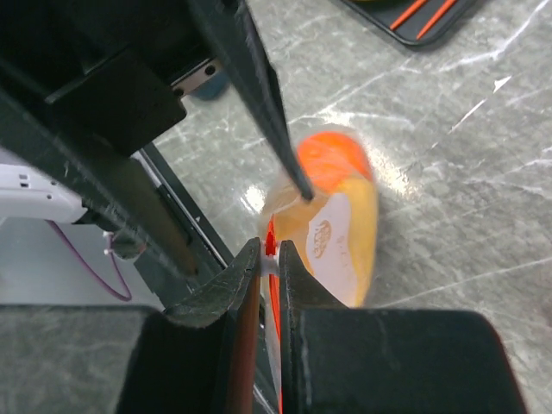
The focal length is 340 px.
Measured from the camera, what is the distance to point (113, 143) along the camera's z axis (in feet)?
0.53

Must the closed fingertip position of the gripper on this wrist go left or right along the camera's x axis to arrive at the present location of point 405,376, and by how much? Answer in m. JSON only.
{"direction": "right", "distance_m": 0.016}

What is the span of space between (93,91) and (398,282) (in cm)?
39.0

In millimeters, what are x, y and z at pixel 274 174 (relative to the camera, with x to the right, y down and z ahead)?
(-12, -45, 507)

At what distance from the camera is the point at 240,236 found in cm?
51.4

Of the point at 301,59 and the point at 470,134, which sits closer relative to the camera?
the point at 470,134

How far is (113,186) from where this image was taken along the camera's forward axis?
5.15 inches

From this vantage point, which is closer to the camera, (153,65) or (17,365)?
(17,365)

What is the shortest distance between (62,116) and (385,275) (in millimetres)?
392

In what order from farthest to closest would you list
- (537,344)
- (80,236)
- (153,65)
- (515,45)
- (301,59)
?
(80,236) > (301,59) > (515,45) > (537,344) > (153,65)

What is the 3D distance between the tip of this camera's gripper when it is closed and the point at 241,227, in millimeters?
371

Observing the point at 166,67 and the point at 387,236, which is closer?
the point at 166,67

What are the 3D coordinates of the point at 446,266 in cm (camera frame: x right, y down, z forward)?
(19.8, 7.4, 40.7)

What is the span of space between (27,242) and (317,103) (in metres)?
0.57

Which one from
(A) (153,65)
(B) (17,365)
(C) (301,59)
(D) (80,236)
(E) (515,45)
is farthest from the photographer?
(D) (80,236)

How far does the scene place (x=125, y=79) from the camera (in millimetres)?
145

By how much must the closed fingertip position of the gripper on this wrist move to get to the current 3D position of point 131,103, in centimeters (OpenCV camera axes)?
(-6.4, -6.5, 0.6)

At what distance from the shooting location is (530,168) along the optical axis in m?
0.39

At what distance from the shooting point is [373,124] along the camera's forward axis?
46.3 cm

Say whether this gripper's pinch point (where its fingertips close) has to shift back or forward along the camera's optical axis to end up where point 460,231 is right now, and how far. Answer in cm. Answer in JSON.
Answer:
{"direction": "forward", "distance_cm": 25.7}

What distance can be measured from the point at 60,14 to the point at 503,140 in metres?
0.45

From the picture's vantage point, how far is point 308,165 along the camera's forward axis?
0.27 meters

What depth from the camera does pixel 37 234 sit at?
62.8cm

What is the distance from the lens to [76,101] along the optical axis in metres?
0.14

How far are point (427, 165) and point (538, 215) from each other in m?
0.13

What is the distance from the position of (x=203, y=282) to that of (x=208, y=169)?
0.590 feet

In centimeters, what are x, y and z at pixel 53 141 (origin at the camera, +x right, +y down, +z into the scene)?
(-8.1, -2.3, 11.9)
